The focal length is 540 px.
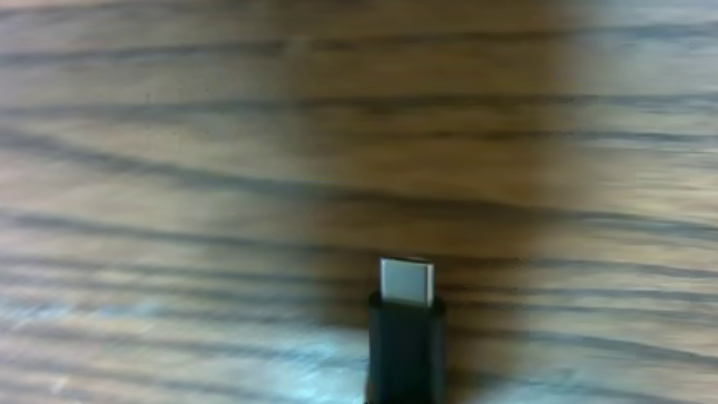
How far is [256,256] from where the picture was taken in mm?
90

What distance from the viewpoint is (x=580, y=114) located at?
75 mm

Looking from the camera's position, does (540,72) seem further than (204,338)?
No

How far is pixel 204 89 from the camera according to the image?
8.3 cm

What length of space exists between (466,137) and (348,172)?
0.73 inches

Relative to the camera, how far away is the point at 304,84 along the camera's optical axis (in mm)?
80

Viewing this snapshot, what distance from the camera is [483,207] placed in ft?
0.267

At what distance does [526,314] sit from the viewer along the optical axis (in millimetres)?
86

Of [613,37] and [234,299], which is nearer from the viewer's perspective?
[613,37]

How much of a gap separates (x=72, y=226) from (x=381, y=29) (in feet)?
0.197

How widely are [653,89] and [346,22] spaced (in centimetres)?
4.4

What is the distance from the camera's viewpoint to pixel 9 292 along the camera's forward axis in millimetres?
101

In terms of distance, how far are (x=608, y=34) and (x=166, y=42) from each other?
62mm

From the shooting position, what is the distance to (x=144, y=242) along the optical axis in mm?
93

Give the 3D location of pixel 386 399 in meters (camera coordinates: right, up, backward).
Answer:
(0.005, -0.033, -0.087)

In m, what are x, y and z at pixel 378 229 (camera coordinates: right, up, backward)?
(0.003, -0.004, -0.085)

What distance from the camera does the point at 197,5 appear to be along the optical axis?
0.079m

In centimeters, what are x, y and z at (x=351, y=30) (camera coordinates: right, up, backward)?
(-0.1, 2.3, -7.7)

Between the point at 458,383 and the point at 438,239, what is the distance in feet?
0.090
